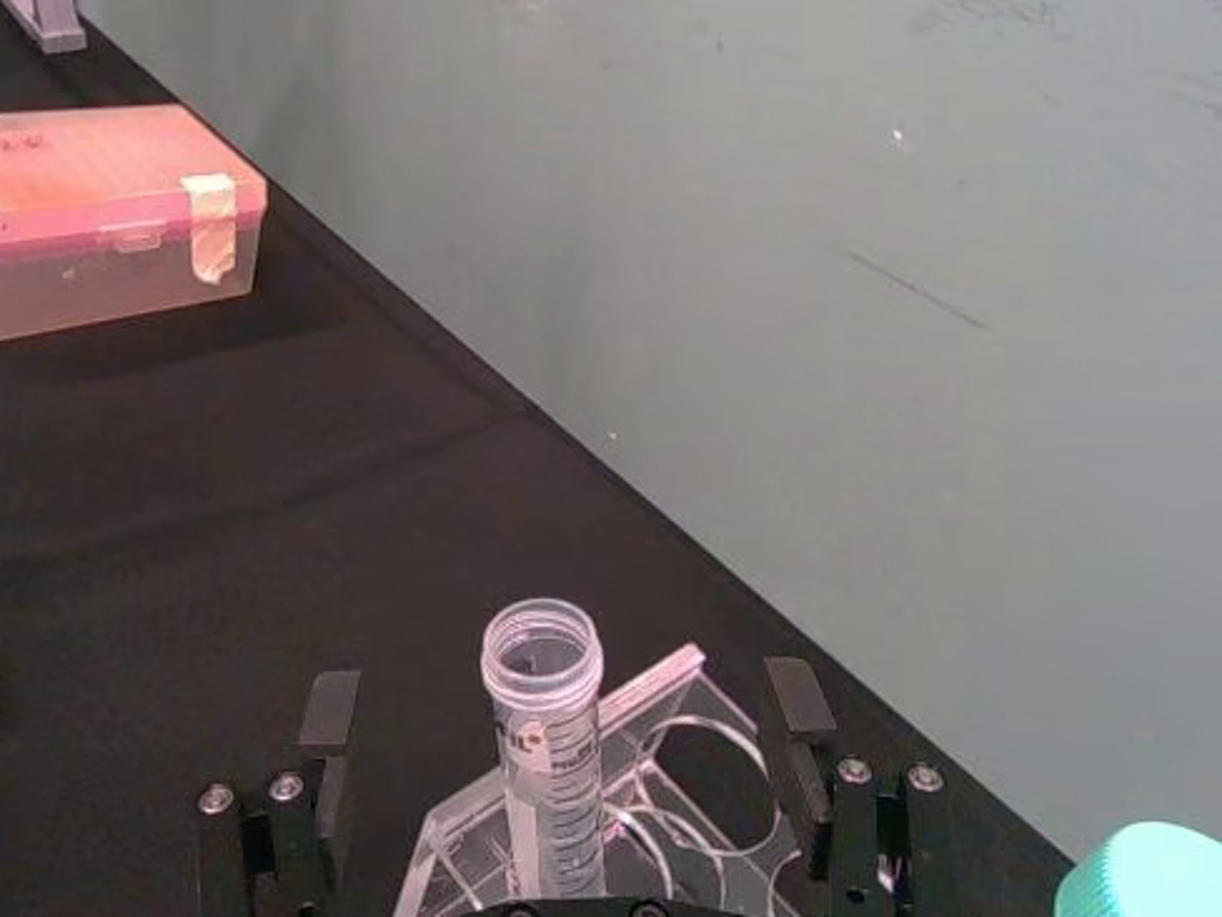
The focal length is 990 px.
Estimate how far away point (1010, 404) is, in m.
0.623
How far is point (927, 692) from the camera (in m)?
0.721
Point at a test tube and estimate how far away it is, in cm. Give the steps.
Pixel: (542, 650)
Edge pixels: (500, 749), (598, 748)
Apparent size = √((598 - 500)² + (749 - 748)²) = 98 px
Real size ≈ 1.5 cm
Distance from the camera = focal length × real size / apparent size = 990 × 1.5 / 98 = 15.2 cm
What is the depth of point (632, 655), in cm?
31.1
